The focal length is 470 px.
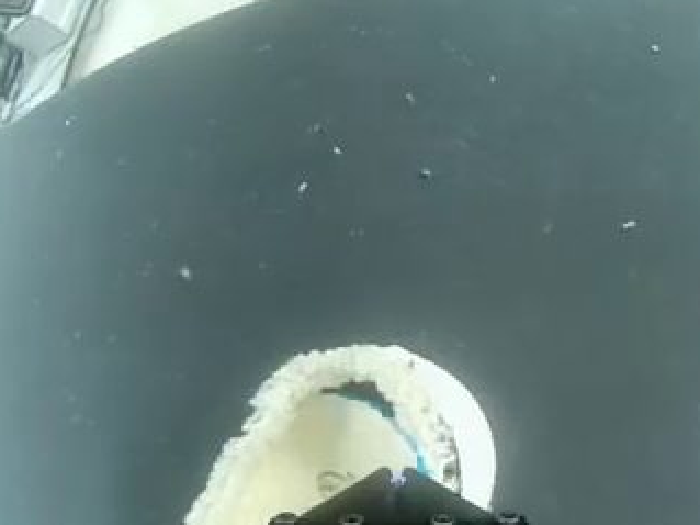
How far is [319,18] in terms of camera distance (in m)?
0.19

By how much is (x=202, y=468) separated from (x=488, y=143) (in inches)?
6.66

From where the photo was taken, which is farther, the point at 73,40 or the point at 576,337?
the point at 73,40

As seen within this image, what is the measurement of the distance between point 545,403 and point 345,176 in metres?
0.11

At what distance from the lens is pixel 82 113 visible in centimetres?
23.9

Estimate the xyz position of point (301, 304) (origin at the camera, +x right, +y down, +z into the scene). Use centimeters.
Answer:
(-1.8, 1.5, 16.9)

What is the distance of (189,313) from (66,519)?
0.510ft

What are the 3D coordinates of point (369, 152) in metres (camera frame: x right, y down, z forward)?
(0.007, -0.041, 0.171)

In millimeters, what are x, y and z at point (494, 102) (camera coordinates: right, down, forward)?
(52, -60, 159)

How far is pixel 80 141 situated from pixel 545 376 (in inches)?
10.49

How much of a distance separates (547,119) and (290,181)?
0.10 meters

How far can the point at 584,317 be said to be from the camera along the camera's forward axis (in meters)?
0.14

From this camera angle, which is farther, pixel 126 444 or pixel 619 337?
pixel 126 444

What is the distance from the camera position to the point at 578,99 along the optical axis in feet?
0.49

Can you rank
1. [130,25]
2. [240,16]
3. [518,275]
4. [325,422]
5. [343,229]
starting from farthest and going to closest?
[130,25] > [240,16] > [343,229] > [518,275] > [325,422]

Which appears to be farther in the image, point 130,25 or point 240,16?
point 130,25

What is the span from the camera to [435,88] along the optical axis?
0.17m

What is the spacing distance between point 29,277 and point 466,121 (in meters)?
0.25

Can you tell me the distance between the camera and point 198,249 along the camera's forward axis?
18.9 cm

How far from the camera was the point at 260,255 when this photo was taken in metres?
0.18

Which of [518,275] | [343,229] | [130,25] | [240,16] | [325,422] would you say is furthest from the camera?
[130,25]

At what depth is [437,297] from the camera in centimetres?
15.4

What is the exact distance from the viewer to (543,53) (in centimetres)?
15.6
